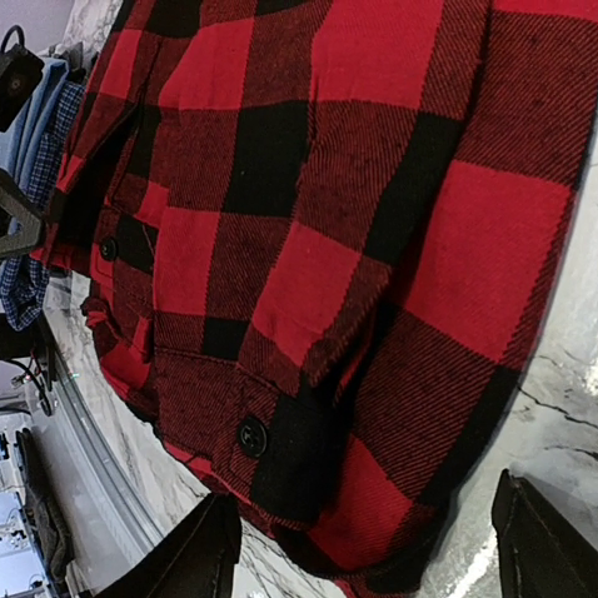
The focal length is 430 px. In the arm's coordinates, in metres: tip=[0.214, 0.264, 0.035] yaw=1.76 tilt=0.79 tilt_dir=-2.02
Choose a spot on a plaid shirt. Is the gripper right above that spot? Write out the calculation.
Plaid shirt: at (314, 199)
Going straight down, the gripper lands at: (389, 498)
Offset right in the image: about -0.021 m
Offset up in the image: about 0.078 m
Image right, in the arm's axes = (cos(yaw), sin(yaw)) = (cos(1.76), sin(1.76)) = (-0.188, 0.982)
Image up, in the arm's axes = (-sin(yaw), cos(yaw)) = (-0.982, -0.188)
Move = offset right * image right + offset up * image up = -0.021 * (-0.188, 0.982) + 0.078 * (-0.982, -0.188) = (-0.073, -0.035) m
New position = tip + move = (0.214, 0.264) + (-0.073, -0.035) = (0.141, 0.229) m
Length of the move = sqrt((-0.073)^2 + (-0.035)^2) = 0.081 m
Lined up (within 0.02 m)? 0.081 >= 0.02, so no
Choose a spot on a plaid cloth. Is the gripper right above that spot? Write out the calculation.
Plaid cloth: at (23, 275)
Going straight down, the gripper lands at: (389, 498)
Offset right in the image: about -0.355 m
Offset up in the image: about 0.072 m
Image right, in the arm's axes = (cos(yaw), sin(yaw)) = (cos(1.76), sin(1.76)) = (-0.188, 0.982)
Image up, in the arm's axes = (-sin(yaw), cos(yaw)) = (-0.982, -0.188)
Move = offset right * image right + offset up * image up = -0.355 * (-0.188, 0.982) + 0.072 * (-0.982, -0.188) = (-0.004, -0.362) m
New position = tip + move = (0.214, 0.264) + (-0.004, -0.362) = (0.210, -0.098) m
Length of the move = sqrt((-0.004)^2 + (-0.362)^2) = 0.362 m
Lined up (within 0.02 m)? 0.362 >= 0.02, so no
